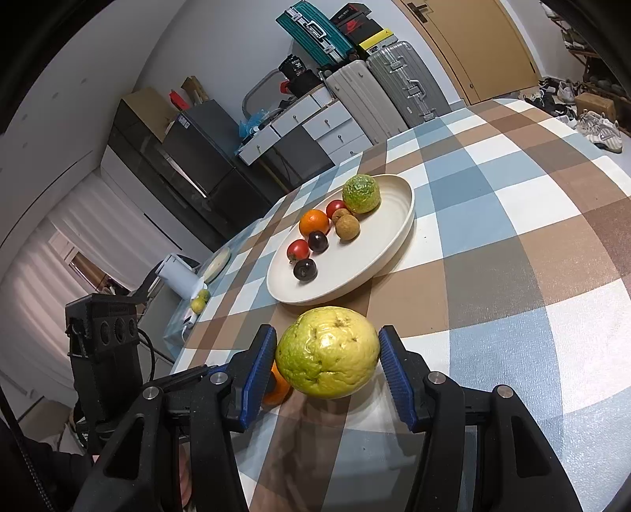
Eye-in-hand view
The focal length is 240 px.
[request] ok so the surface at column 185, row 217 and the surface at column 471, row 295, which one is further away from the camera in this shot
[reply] The surface at column 185, row 217.
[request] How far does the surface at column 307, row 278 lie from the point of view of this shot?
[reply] About 265 millimeters.
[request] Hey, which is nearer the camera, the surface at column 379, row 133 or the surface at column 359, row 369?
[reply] The surface at column 359, row 369.
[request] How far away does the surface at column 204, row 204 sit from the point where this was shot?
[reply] About 2387 millimeters.
